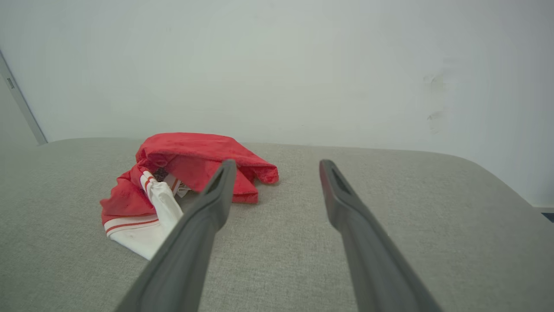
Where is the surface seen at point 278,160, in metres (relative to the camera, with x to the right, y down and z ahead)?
(0.005, 0.011, 0.409)

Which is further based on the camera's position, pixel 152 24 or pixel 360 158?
pixel 152 24

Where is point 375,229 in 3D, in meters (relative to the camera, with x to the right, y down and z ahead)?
(0.032, 0.024, 0.068)

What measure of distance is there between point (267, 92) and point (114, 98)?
55.2 cm

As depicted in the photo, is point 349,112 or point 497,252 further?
point 349,112

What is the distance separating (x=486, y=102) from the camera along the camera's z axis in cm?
55.4

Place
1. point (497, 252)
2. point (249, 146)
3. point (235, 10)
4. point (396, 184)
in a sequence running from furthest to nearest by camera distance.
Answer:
point (235, 10) > point (249, 146) > point (396, 184) > point (497, 252)

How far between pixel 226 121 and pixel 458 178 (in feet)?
2.013

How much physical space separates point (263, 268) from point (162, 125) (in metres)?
0.699

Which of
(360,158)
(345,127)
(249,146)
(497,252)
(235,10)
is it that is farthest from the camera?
(345,127)

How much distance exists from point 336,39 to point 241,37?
257mm

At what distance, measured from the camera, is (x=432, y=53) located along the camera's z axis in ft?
1.722

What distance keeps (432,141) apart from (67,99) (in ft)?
4.208

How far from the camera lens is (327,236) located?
0.248 metres

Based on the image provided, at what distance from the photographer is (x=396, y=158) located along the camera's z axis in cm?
41.9

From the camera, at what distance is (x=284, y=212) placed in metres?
0.280

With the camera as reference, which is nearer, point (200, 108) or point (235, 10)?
point (235, 10)

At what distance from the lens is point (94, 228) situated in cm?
26.4

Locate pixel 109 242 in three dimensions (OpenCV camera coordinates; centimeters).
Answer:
(-20.1, 10.5, 24.6)

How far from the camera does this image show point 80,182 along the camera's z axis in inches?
13.95

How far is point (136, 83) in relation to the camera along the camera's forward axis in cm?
69.1

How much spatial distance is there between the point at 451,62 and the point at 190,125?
788 mm

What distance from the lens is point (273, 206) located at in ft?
0.957
